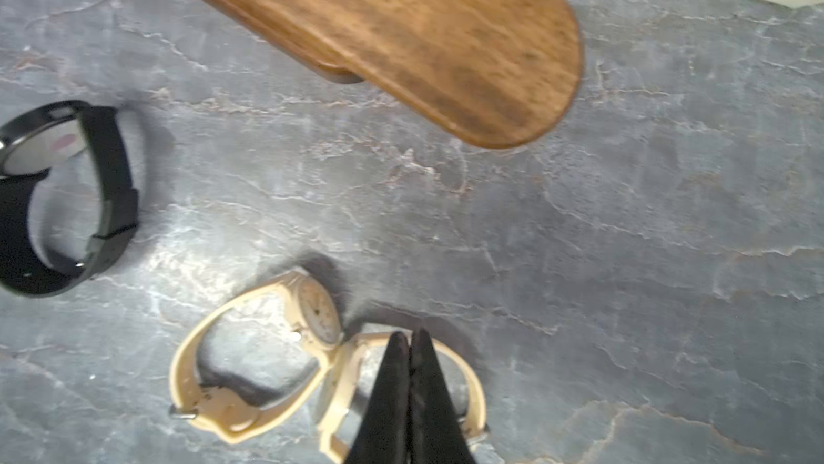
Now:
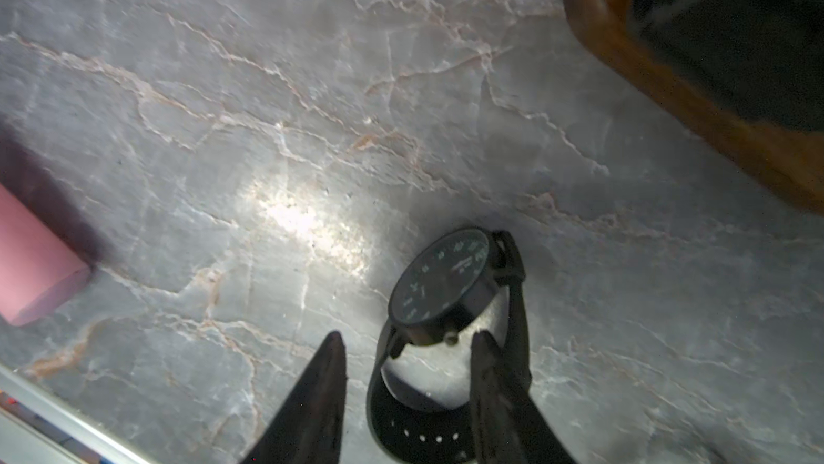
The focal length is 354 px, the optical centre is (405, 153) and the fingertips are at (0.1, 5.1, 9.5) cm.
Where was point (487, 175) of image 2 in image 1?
[119, 80]
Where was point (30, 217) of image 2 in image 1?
out of view
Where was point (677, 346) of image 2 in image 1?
[267, 188]
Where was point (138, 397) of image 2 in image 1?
out of view
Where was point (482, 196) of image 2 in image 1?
[117, 95]
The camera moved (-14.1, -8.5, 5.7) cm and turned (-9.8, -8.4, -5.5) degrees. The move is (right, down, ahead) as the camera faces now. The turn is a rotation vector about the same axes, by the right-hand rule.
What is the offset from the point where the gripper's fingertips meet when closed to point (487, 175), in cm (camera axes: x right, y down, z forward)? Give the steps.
Match in image 1: (119, 80)
Lens distortion: small
Corrected for the turn = (119, 80) rotated by (9.8, 8.4, 5.5) degrees = (194, 1)
Disparity in x = 194 - 487 = -293 px
Pixels from centre = 194 - 405 = -211 px
Depth = (focal length × move right - pixels from centre × move ahead) / disparity = (354 × (-14.1) - (-211) × 5.7) / (-293) = (-4991.4 - (-1202.7)) / (-293) = -3788.7 / (-293) = 12.9 cm
Right of the camera = (x - centre x) × depth / focal length = (487 - 405) × 12.9 / 354 = 3.0 cm
Down from the camera = (y - centre y) × depth / focal length = (175 - 153) × 12.9 / 354 = 0.8 cm
From the fingertips = (right, down, depth) - fingertips = (3.0, 0.8, 12.9) - (0.1, 5.1, 9.5) = (2.9, -4.3, 3.4) cm
If I closed now, would that point be between the fingertips? no
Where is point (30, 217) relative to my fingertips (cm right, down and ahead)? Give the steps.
Match in image 1: out of view, so can't triangulate
Estimated depth ≈ 13.3 cm
Right of the camera = (x - centre x) × depth / focal length = (30 - 405) × 13.3 / 354 = -14.1 cm
Down from the camera = (y - centre y) × depth / focal length = (217 - 153) × 13.3 / 354 = 2.4 cm
From the fingertips = (right, down, depth) - fingertips = (-14.1, 2.4, 13.3) - (0.1, 5.1, 9.5) = (-14.2, -2.7, 3.8) cm
If I closed now, would that point be between the fingertips? no
